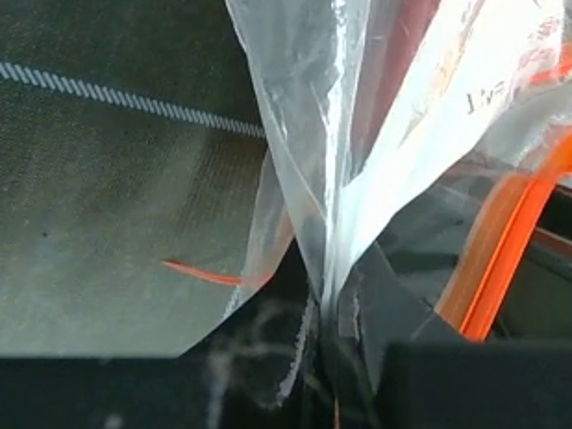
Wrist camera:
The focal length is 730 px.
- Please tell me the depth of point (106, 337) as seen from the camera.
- I'd say 19.2 centimeters.
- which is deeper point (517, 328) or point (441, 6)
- That's point (517, 328).
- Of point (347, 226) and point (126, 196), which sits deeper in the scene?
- Point (126, 196) is farther.
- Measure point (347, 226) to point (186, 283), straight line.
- Around 10.0 centimeters.
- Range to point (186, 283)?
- About 20.5 centimeters.
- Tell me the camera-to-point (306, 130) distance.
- Maybe 11.4 centimeters.
